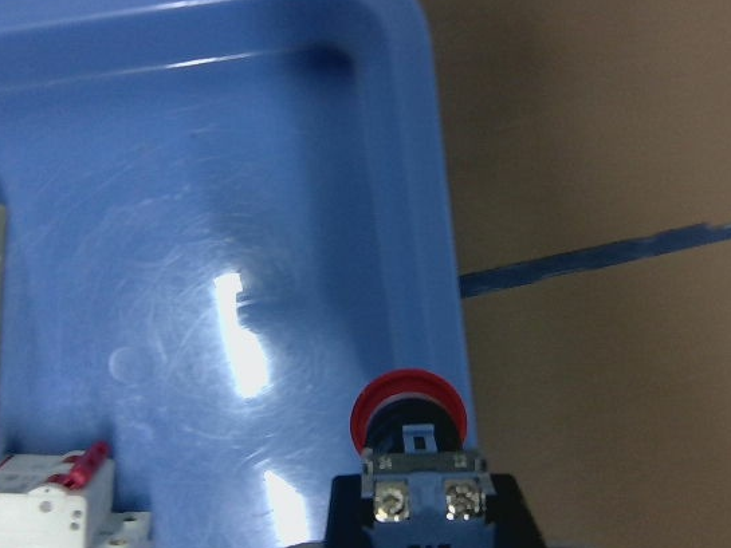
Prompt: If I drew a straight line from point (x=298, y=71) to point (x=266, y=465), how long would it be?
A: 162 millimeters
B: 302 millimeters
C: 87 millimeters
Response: A: 162 millimeters

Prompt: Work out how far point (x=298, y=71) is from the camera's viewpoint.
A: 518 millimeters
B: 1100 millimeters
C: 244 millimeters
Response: C: 244 millimeters

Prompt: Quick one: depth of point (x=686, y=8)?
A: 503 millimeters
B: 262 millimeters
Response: B: 262 millimeters

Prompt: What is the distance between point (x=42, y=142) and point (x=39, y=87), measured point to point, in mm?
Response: 20 millimeters

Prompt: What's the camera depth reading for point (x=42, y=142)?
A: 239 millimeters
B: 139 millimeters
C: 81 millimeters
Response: A: 239 millimeters

